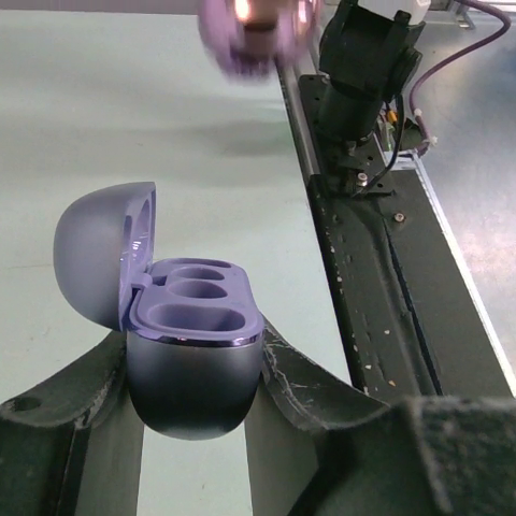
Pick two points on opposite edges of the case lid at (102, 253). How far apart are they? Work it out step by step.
Actual size ~ 2.7 cm
Opposite edges: (97, 322), (108, 188)
Size in the image = sqrt((108 - 97)**2 + (322 - 188)**2) = 134 px
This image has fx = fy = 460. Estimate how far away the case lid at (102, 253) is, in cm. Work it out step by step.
Depth = focal length * actual size / size in the image = 460 * 2.7 / 134 = 9.3 cm
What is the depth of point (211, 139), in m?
0.52
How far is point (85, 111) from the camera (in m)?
0.53
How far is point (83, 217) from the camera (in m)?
0.09
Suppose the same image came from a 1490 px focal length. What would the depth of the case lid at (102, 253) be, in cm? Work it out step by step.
Depth = focal length * actual size / size in the image = 1490 * 2.7 / 134 = 30.0 cm
